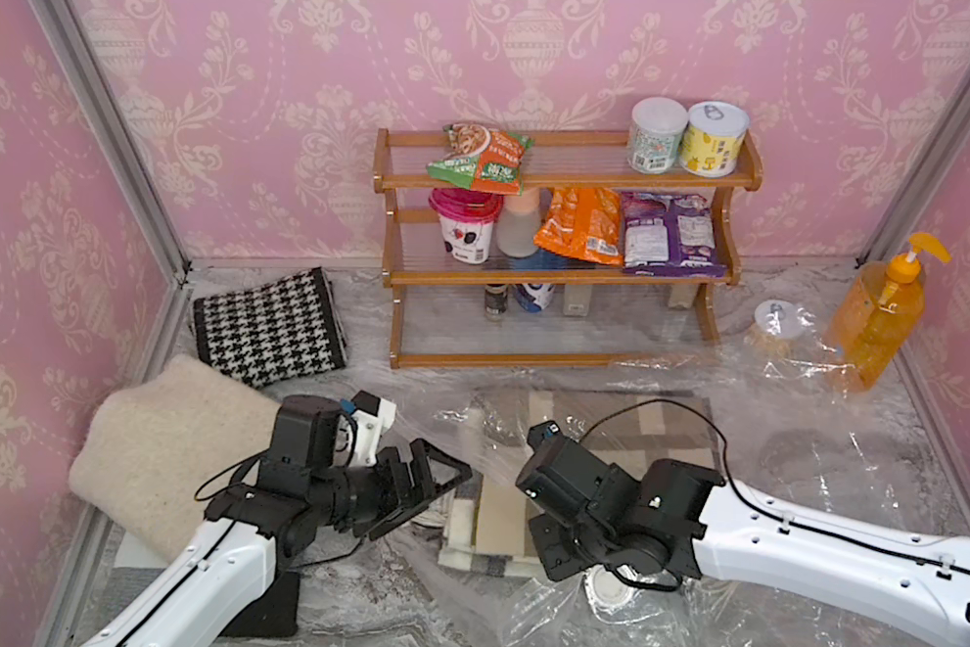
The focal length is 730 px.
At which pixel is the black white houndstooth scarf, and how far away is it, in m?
(282, 330), 1.086 m
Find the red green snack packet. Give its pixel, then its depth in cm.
(481, 157), 88.5 cm
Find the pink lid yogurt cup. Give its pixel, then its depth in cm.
(467, 218), 96.6 cm
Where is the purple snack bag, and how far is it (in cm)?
(669, 233), 101.5 cm
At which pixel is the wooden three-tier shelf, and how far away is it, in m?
(465, 208), 0.952 m
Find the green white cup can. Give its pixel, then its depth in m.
(655, 149), 0.899 m
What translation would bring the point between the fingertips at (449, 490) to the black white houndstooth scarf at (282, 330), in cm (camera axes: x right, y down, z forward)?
-26.4, -18.1, 26.8
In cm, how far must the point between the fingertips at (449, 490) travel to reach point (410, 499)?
10.0
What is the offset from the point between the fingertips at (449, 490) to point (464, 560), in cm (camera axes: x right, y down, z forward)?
1.4, 9.9, 6.6
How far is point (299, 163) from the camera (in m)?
1.112
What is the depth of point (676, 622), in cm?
82.9
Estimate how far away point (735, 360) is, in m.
1.048
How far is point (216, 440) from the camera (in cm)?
95.5
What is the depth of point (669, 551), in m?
0.556
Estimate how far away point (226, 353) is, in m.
1.054
